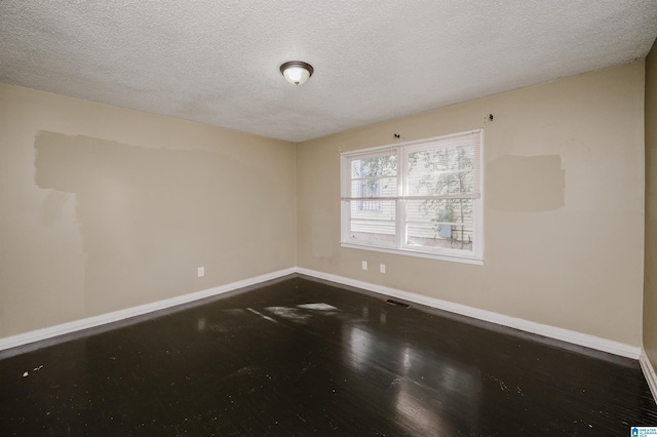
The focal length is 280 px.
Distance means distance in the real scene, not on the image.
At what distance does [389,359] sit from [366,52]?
8.10 feet

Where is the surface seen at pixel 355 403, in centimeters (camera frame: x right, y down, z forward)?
(18, 122, 183)

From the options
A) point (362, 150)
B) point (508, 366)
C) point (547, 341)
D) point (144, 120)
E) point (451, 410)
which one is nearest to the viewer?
point (451, 410)

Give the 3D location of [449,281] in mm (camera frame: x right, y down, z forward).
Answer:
(1466, 767, 3383)

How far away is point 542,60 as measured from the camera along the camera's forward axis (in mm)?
2252

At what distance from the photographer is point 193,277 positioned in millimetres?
3838

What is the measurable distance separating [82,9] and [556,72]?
140 inches

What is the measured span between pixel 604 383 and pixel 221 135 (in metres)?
4.78

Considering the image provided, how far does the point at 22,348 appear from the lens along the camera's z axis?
2.56 m

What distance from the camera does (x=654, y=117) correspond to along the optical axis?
6.68 ft

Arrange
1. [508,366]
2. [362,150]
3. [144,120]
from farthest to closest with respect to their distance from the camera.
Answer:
1. [362,150]
2. [144,120]
3. [508,366]

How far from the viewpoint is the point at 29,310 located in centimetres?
268

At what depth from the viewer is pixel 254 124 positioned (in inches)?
154

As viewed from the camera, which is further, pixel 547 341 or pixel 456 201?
pixel 456 201

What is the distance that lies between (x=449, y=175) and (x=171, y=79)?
3.11m

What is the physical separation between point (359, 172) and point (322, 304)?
2068mm

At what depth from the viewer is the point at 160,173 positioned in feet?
11.5

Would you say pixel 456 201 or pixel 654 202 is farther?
pixel 456 201

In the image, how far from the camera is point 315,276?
4.88 m

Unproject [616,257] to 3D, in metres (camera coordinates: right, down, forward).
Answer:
(2.49, 0.34, 2.41)

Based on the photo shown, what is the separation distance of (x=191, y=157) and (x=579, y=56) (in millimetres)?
4181

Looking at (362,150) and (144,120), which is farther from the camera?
(362,150)

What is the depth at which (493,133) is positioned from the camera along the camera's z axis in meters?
3.01
